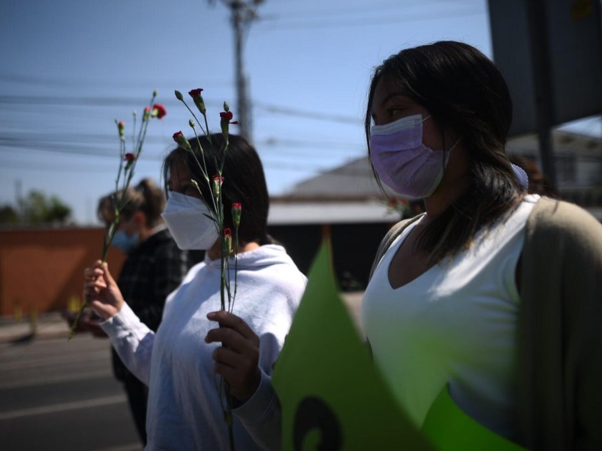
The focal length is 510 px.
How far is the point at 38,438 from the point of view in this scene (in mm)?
4833

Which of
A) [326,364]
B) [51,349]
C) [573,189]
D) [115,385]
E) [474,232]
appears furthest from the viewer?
[573,189]

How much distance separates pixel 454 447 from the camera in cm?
88

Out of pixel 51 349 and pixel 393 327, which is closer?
pixel 393 327

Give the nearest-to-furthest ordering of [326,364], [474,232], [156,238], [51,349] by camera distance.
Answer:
[326,364] < [474,232] < [156,238] < [51,349]

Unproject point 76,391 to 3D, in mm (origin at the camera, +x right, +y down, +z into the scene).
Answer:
(-2937, 2183, 6654)

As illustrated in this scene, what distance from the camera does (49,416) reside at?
5530 mm

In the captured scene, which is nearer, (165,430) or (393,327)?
(393,327)

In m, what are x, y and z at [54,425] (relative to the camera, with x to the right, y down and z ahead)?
(-2.53, 2.05, 5.20)

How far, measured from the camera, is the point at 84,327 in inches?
113

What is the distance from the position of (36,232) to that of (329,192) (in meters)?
20.5

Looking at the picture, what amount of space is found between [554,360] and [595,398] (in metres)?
0.08

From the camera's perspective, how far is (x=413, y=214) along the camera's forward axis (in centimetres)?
249

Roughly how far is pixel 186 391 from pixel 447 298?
0.93 m

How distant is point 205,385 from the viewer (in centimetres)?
152

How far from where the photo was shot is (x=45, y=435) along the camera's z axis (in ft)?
16.1

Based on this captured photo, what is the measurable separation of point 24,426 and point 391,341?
544 cm

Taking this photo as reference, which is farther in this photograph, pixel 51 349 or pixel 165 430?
pixel 51 349

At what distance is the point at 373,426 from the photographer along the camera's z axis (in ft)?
2.58

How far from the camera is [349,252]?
22.3 m

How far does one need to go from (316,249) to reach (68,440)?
16.7m

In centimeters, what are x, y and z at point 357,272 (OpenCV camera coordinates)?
(241, 202, 2211)

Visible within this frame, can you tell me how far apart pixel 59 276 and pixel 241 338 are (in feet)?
57.6
